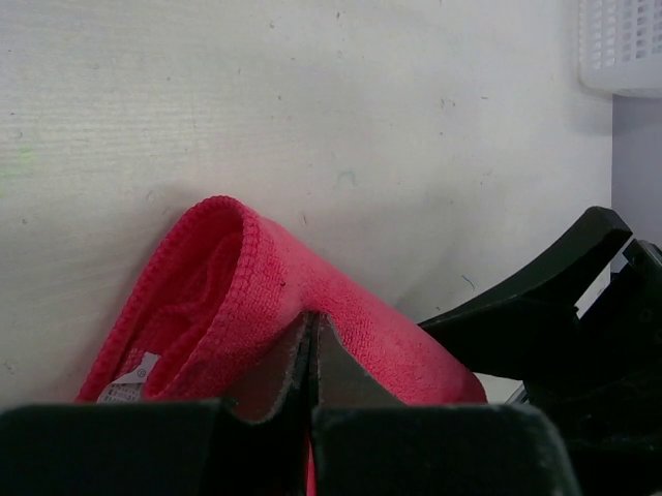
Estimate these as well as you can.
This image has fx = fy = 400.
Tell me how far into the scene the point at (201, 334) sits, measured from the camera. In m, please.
0.14m
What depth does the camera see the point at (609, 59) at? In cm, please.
43cm
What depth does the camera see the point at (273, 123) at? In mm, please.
177mm
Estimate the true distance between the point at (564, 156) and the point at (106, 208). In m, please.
0.46m
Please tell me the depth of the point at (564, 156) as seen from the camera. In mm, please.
443mm
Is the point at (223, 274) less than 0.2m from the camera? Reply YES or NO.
YES
